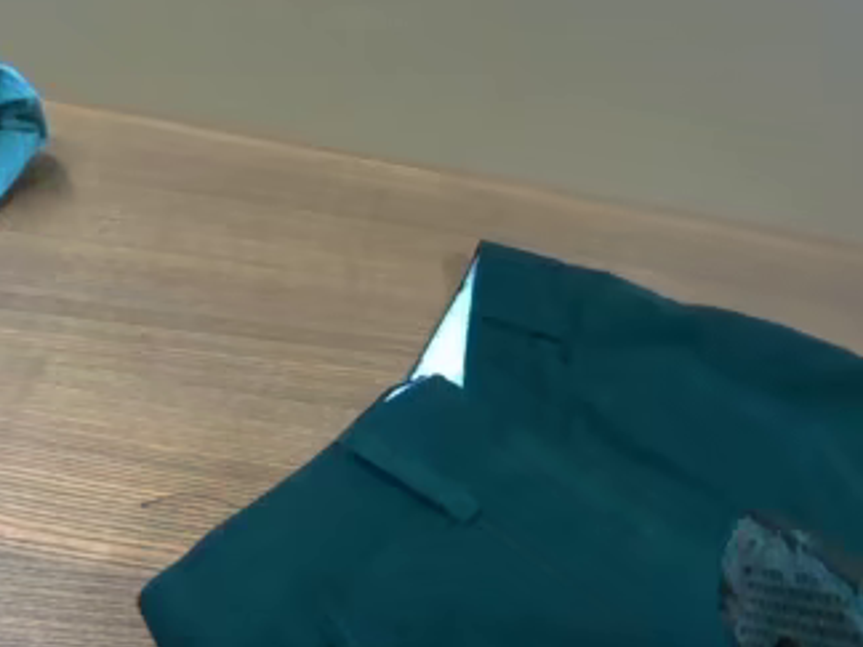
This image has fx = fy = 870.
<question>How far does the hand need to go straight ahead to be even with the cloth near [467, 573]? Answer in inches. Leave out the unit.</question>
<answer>6.2</answer>
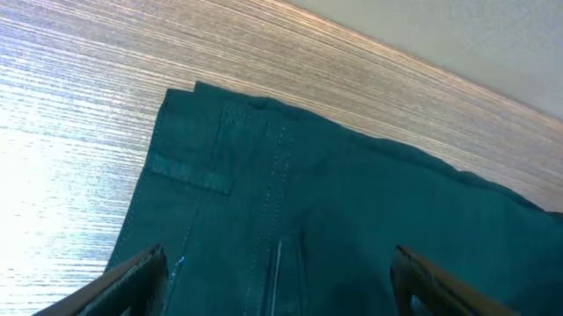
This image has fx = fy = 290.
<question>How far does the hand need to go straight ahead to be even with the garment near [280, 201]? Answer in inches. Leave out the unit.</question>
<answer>4.0</answer>
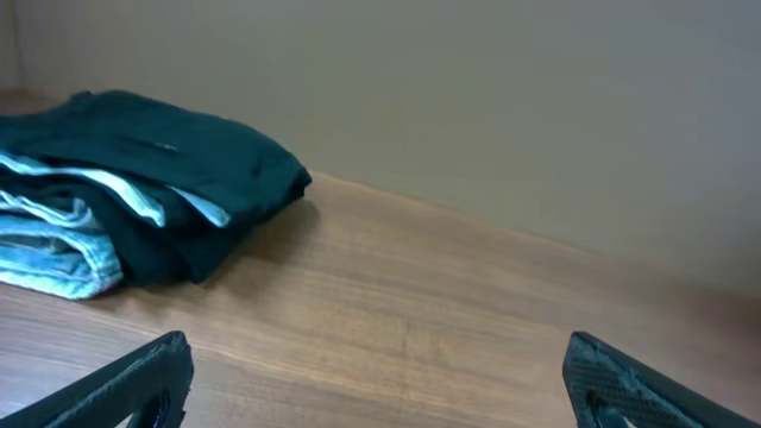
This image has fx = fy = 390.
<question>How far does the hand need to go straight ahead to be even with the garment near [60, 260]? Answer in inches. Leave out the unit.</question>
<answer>8.2</answer>
